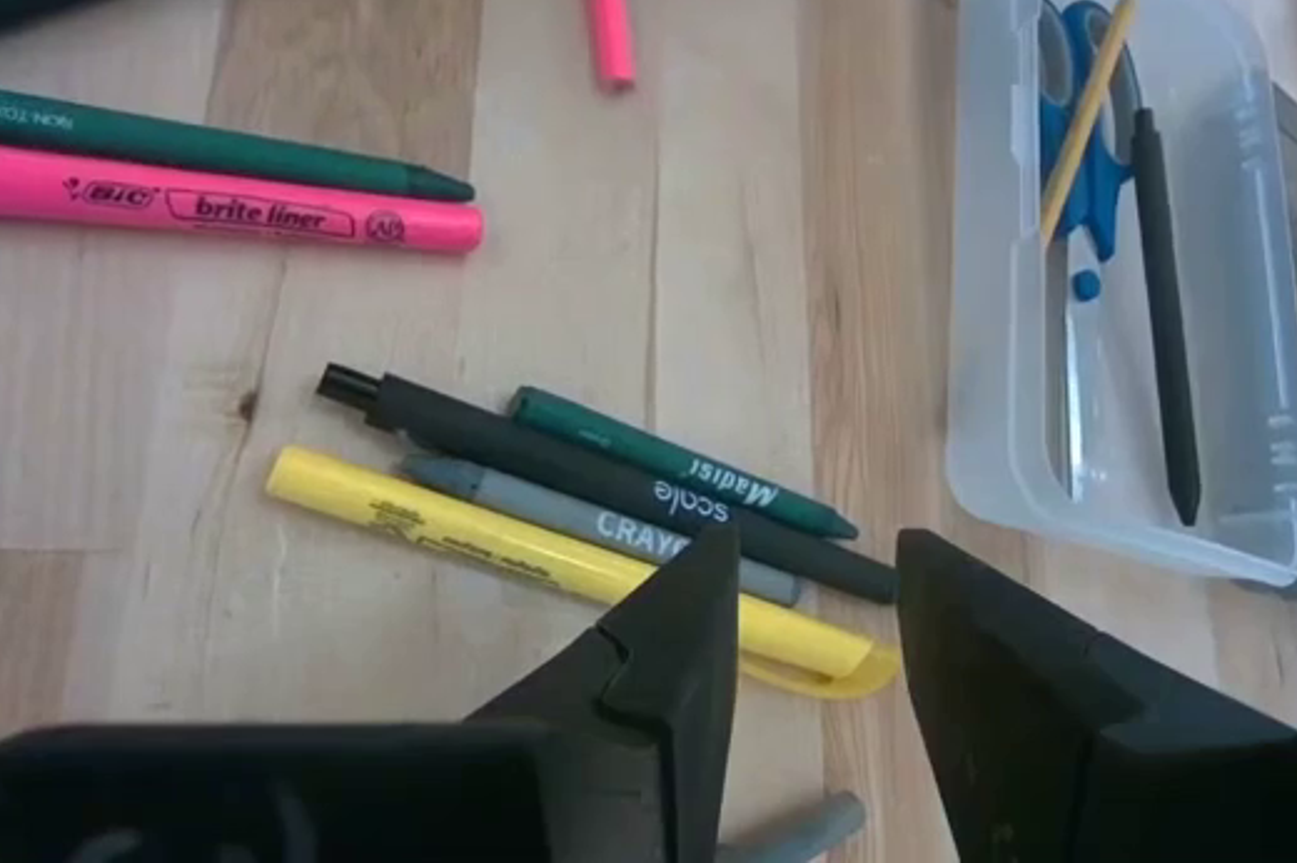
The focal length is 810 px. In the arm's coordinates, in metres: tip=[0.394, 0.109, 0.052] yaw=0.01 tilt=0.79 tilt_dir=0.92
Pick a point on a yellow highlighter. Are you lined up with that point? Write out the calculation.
Yellow highlighter: pixel (445, 520)
Where the gripper would land if it went straight down: (614, 576)
Gap right in the picture ≈ -0.037 m
Gap up in the picture ≈ 0.008 m
Picture right, in the arm's axes = (cos(yaw), sin(yaw)) = (cos(0.01), sin(0.01)) = (1.000, 0.010)
Picture up, in the arm's axes = (-sin(yaw), cos(yaw)) = (-0.010, 1.000)
Move = gap right · picture right + gap up · picture up = -0.037 · (1.000, 0.010) + 0.008 · (-0.010, 1.000) = (-0.037, 0.008) m
Goal = tip + move = (0.394, 0.109) + (-0.037, 0.008) = (0.357, 0.117) m
Length of the move = √((-0.037)² + 0.008²) = 0.038 m
Lined up (within 0.02 m)? 0.038 ≥ 0.02, so no
